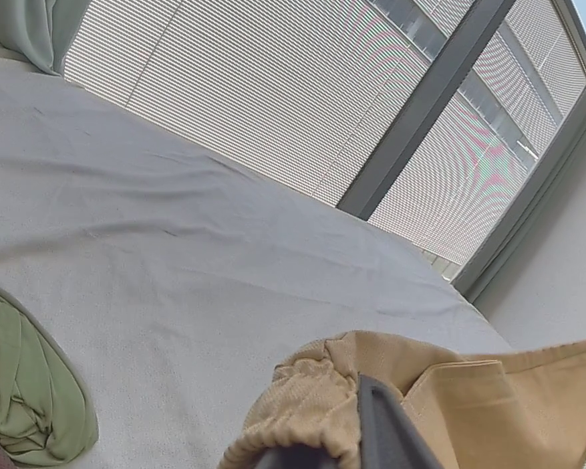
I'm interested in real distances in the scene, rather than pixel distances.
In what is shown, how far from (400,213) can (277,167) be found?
0.653m

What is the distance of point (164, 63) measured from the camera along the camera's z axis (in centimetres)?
101.5

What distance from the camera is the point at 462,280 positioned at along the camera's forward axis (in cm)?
193.1

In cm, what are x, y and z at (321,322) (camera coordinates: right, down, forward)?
(4.8, 15.6, 60.6)

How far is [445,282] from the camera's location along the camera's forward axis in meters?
1.376

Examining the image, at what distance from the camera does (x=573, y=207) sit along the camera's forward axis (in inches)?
64.29

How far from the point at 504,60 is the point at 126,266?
176.6 centimetres

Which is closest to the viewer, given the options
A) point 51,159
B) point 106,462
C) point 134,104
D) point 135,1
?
point 106,462

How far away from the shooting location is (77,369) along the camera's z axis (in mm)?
294

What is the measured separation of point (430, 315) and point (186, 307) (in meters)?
0.734

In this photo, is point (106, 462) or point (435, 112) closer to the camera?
point (106, 462)

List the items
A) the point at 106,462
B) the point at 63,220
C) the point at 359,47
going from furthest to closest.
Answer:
the point at 359,47 > the point at 63,220 > the point at 106,462

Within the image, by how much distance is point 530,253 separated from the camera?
1802 mm

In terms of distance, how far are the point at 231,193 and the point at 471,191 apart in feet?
4.551

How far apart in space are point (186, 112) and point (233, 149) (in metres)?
0.228

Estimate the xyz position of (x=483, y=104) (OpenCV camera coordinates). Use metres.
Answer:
(0.915, -0.627, 1.442)

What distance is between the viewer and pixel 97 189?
54.2 centimetres

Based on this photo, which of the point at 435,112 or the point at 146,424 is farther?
the point at 435,112

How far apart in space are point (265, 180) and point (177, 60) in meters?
0.497

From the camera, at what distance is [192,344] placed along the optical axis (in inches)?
16.07

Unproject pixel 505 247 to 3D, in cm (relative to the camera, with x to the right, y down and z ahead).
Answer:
(128.0, 9.7, 186.1)

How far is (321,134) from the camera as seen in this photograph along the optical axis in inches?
54.22
